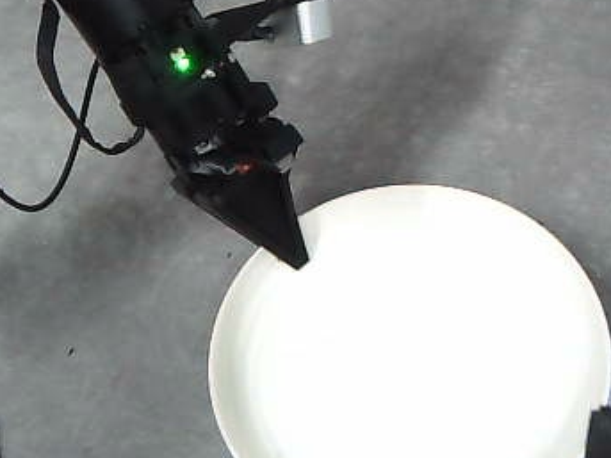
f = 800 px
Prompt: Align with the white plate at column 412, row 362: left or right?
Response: Right, no doubt.

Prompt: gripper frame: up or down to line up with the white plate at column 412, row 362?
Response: Go down.

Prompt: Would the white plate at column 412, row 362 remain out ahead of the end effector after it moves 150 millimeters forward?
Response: Yes

